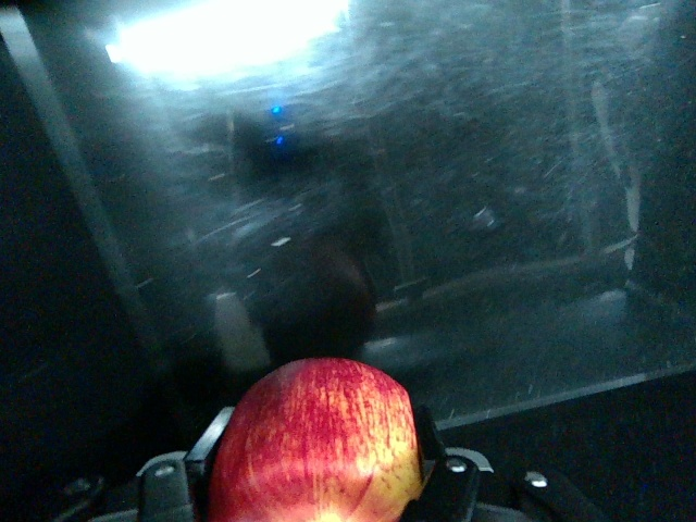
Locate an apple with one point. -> (315, 442)
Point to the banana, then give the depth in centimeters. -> I don't see the banana anywhere in the frame.
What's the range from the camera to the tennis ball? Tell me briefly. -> I'd need a view that shows the tennis ball, and this one doesn't.
